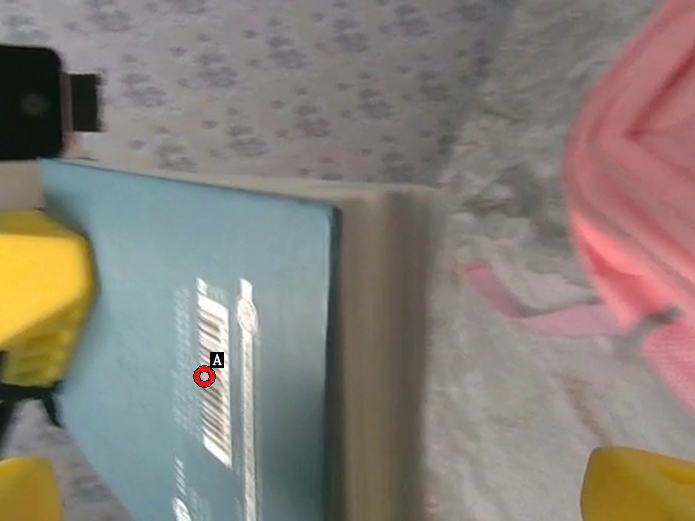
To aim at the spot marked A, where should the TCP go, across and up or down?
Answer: 2.1 cm left, then 0.4 cm up
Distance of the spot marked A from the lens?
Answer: 11.1 cm
